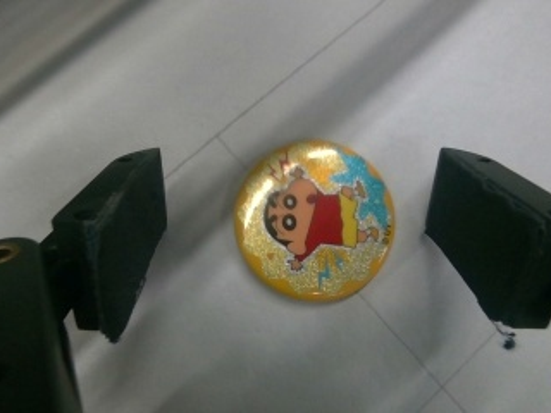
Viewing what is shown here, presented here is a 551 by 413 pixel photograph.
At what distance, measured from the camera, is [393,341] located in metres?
0.099

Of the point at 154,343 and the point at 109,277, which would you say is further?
the point at 154,343

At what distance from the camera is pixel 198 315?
99 millimetres

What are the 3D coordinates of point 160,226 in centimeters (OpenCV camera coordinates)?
(-3.0, 0.5, 9.9)

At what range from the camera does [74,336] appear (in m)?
0.098

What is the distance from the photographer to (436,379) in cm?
9.7

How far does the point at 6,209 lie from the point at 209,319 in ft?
0.215

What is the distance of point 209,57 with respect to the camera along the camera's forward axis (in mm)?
112

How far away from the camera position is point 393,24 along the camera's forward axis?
0.377ft

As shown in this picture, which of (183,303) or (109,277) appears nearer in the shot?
(109,277)

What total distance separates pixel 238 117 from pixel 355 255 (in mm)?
51

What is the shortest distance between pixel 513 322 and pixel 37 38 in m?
0.146

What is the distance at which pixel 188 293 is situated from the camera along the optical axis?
0.100 meters

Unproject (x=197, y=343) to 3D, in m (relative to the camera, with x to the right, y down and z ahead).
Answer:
(-0.021, 0.036, 0.098)

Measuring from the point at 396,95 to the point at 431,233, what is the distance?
0.042 metres

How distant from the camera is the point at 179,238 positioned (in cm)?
10.3

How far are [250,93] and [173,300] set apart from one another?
0.207 ft

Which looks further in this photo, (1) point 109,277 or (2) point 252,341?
(2) point 252,341

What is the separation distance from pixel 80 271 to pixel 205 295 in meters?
0.040

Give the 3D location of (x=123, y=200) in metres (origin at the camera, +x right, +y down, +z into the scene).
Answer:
(-0.030, -0.001, 0.074)

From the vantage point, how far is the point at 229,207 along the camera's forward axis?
0.105m
